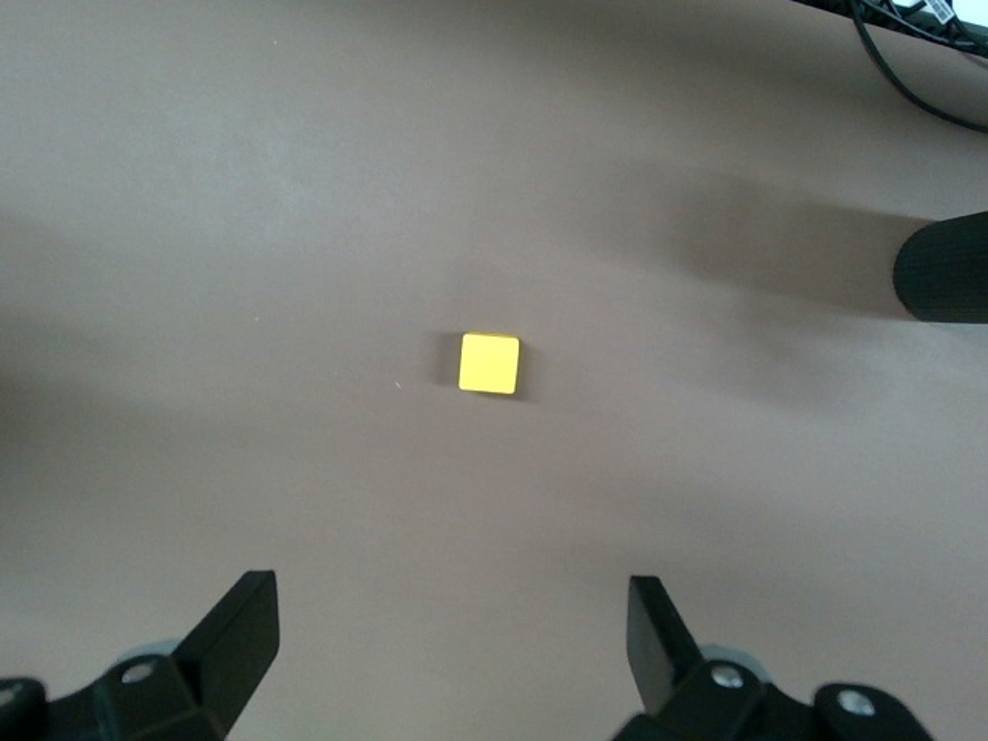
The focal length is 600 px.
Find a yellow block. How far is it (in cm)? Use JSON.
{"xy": [488, 358], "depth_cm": 52.0}
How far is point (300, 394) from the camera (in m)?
0.580
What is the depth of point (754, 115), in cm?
54.9
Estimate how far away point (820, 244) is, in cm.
56.0
